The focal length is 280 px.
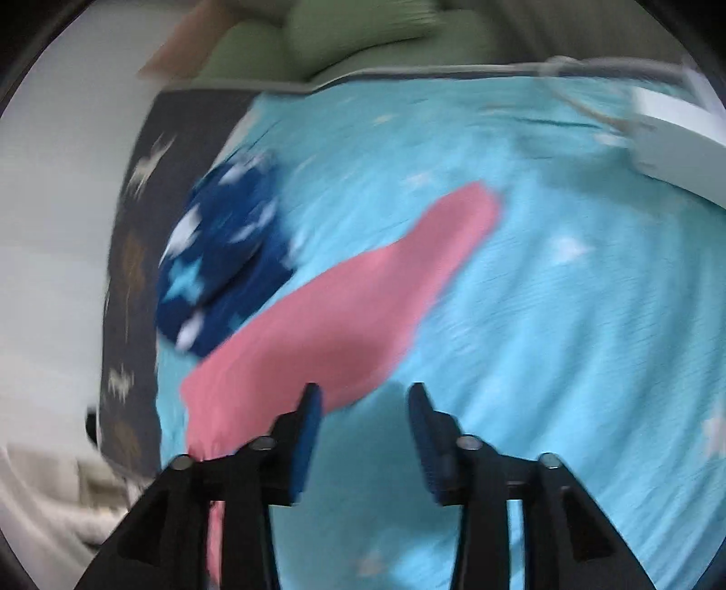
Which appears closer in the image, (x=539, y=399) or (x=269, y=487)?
(x=269, y=487)

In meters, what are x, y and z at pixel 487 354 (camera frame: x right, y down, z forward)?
(0.054, 0.016, 0.115)

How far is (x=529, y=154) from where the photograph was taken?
131 millimetres

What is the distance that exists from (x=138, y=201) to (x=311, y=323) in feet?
3.222

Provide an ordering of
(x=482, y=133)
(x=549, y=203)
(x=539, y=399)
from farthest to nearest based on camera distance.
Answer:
(x=482, y=133) > (x=549, y=203) > (x=539, y=399)

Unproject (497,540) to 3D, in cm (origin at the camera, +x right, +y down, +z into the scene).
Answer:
(3.0, 5.0, 4.2)

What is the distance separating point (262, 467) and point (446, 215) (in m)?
0.160

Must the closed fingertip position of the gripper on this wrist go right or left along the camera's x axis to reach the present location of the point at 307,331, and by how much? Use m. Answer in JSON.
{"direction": "left", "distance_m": 0.040}

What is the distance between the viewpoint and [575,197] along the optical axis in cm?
10.5

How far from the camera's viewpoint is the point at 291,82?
51.0cm

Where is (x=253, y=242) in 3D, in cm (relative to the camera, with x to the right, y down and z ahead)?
(-9.5, -6.5, 22.0)

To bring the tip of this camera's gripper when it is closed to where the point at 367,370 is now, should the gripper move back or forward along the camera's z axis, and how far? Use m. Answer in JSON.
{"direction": "forward", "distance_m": 0.023}

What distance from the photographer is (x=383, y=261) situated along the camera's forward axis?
0.177 metres

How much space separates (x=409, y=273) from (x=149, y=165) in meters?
1.021

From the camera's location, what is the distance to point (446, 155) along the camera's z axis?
17.9 cm

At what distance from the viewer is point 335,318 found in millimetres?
180

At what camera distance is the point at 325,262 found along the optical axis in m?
0.218

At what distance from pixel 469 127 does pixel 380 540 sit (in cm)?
27.9

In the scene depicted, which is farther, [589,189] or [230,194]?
[230,194]

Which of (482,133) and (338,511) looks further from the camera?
(482,133)

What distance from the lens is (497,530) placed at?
44 millimetres

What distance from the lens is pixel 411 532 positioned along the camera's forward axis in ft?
0.330

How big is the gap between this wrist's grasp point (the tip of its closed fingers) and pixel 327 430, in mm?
42

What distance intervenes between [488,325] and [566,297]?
0.129 ft

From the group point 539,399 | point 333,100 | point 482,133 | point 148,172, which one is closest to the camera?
point 539,399

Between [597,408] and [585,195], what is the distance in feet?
0.340

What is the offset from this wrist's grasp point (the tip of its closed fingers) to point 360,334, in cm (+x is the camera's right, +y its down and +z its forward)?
(-0.4, -2.7, 3.4)
